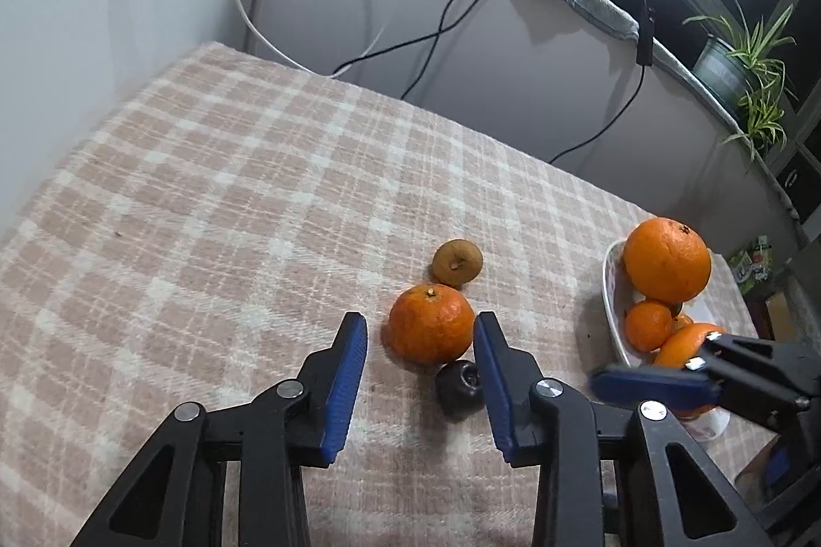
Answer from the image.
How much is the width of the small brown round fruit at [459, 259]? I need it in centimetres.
2.9 centimetres
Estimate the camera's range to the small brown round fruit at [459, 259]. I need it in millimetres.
188 millimetres
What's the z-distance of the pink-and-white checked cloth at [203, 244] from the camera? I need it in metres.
0.150 metres
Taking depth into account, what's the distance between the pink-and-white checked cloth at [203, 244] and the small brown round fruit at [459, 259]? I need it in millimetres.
132 millimetres
